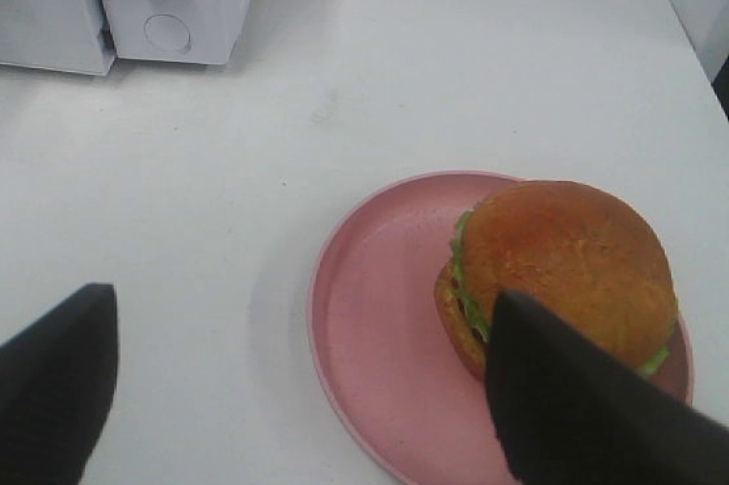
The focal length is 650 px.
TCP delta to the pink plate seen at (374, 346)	Right: 40 mm, down: 154 mm, forward: 204 mm.
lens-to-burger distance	294 mm.
